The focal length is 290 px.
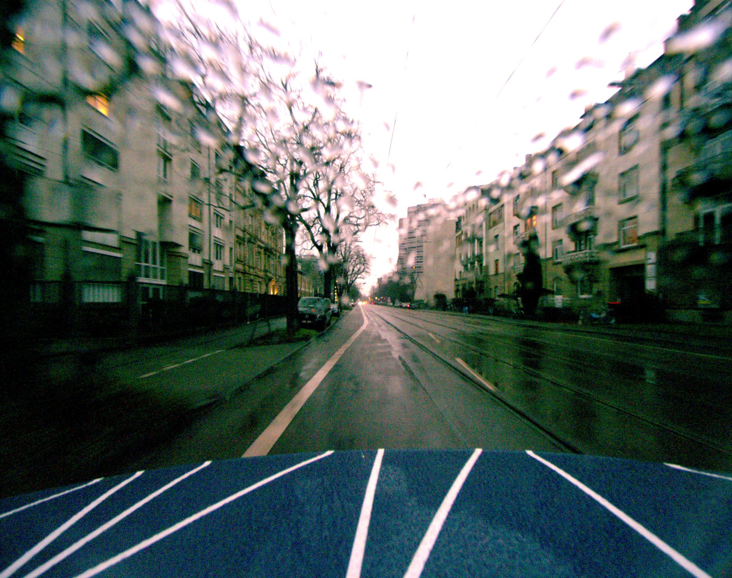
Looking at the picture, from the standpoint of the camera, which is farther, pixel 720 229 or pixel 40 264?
pixel 720 229

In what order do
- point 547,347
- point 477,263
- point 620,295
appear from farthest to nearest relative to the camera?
1. point 477,263
2. point 620,295
3. point 547,347

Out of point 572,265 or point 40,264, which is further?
point 572,265

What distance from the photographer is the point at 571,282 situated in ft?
80.4

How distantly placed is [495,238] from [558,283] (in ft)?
47.0

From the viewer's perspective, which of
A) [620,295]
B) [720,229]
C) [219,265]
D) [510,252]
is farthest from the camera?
[510,252]

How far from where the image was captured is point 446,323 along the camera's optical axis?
65.6ft

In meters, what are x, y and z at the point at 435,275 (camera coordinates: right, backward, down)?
(19.05, -77.33, -3.57)

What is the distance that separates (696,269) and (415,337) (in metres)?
17.2

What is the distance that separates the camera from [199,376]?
21.8 ft

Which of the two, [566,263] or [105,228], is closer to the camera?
[105,228]

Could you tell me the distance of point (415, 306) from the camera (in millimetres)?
58959

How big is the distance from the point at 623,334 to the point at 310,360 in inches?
568

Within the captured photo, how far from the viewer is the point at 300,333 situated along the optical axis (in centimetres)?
1261

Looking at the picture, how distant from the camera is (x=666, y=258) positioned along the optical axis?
671 inches

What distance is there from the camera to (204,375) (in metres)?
6.67

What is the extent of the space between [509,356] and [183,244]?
22.7 metres

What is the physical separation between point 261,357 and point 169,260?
54.8 feet

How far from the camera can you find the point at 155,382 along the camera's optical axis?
6005 millimetres

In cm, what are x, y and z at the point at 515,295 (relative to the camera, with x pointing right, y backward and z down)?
(1543, -2872, 72)

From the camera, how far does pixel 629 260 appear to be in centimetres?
1941

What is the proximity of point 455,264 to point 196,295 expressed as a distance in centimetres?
5728

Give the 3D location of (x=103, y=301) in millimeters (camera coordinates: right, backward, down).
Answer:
(-7936, -9266, 393)
